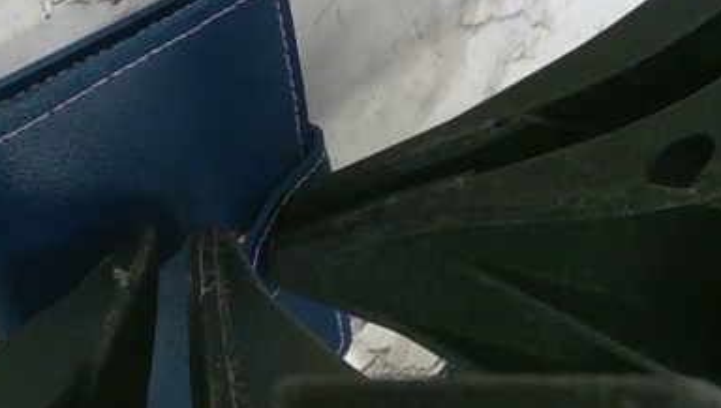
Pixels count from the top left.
For the log: distance between the spot at pixel (85, 264) and the spot at pixel (382, 282)?
(a) 9.8 cm (b) 1.7 cm (c) 5.5 cm (d) 3.1 cm
c

Give me the depth of the spot at pixel (367, 55).
(a) 45.7 cm (b) 21.1 cm (c) 215.9 cm (d) 99.4 cm
b

I want to know how far the spot at pixel (77, 70) is from the camera.
(a) 12.8 cm (b) 27.6 cm (c) 6.0 cm (d) 59.5 cm
a

Based on this photo, what's the distance between the card holder located at (122, 140) and the spot at pixel (457, 181)?
(a) 2.8 cm (b) 5.7 cm (c) 1.3 cm
b

Can you tell me which is farther away, the card holder located at (122, 140) or the spot at pixel (382, 282)?
(a) the card holder located at (122, 140) (b) the spot at pixel (382, 282)
b

